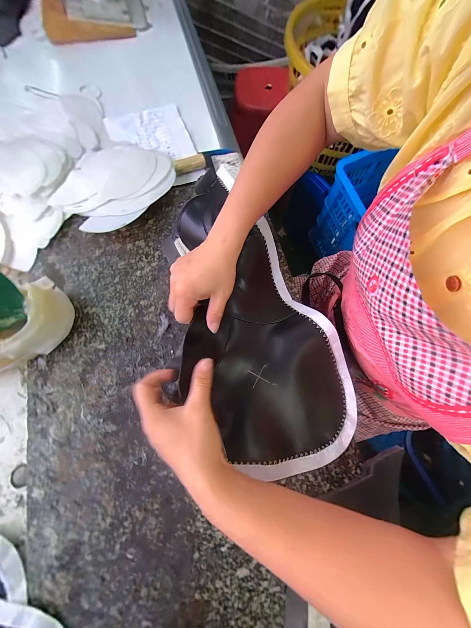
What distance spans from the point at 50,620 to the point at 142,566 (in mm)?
90

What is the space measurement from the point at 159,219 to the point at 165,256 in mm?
73

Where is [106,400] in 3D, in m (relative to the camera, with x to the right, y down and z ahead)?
(-0.163, 0.109, 0.274)

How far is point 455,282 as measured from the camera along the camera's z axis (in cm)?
16.5

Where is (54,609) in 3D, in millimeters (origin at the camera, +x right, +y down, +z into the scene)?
(-180, 294, 214)

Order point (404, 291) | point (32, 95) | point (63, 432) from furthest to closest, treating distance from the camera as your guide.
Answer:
point (32, 95)
point (63, 432)
point (404, 291)

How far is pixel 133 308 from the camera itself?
1.021 ft

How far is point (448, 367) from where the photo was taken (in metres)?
0.155

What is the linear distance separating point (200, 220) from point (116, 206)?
5.37 inches

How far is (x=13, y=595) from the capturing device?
0.215 m

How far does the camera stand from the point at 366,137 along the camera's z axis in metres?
0.218

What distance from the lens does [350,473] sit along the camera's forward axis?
0.860ft

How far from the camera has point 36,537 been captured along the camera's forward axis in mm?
231

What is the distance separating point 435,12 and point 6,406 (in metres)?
0.567

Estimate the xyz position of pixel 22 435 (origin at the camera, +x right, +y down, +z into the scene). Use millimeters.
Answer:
(-275, 157, 278)

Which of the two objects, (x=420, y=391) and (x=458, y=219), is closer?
(x=458, y=219)

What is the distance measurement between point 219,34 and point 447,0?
5.892 feet

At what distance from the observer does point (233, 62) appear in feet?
4.274

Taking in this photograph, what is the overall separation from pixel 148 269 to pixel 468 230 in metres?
0.348

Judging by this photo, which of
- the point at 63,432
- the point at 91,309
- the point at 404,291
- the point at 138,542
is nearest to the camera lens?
the point at 404,291

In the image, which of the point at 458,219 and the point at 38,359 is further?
the point at 38,359

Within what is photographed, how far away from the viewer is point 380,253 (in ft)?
0.567

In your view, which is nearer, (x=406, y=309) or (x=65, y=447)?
(x=406, y=309)
